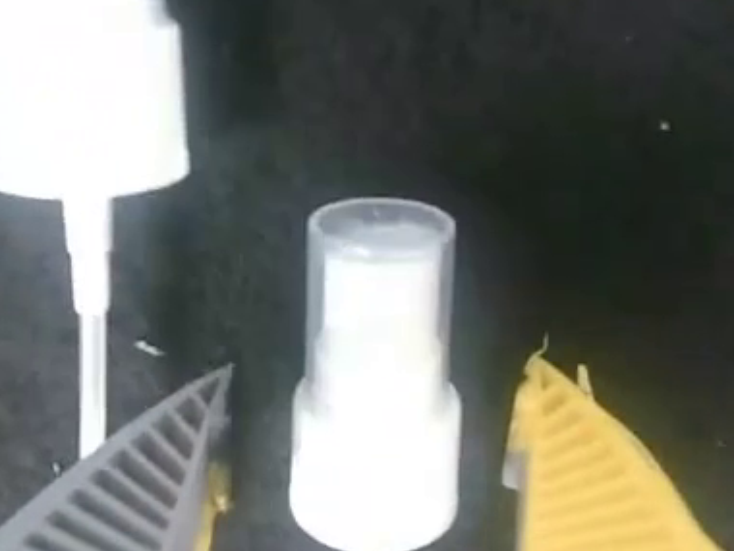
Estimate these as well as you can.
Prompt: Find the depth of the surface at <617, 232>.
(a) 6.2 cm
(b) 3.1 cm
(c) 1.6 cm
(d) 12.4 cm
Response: (d)

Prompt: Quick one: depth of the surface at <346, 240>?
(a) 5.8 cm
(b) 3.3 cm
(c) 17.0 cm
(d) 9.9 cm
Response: (d)

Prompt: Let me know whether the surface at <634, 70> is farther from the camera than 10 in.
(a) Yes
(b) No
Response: (b)

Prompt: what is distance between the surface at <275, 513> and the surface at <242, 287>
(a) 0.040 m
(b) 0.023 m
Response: (a)

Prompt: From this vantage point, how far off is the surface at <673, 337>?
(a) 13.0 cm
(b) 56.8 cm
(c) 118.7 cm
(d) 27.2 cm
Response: (a)

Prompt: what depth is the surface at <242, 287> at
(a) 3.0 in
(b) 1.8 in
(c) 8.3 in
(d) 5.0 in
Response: (d)

